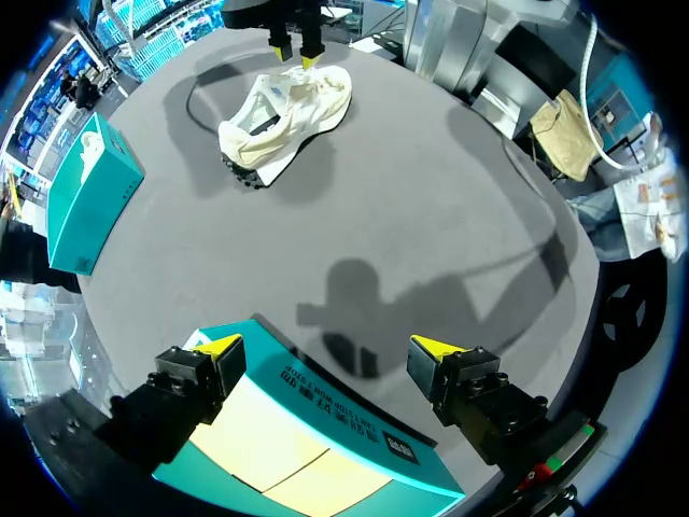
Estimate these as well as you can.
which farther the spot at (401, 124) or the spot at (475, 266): spot at (401, 124)
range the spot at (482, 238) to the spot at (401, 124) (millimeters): 251
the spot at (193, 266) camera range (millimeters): 315
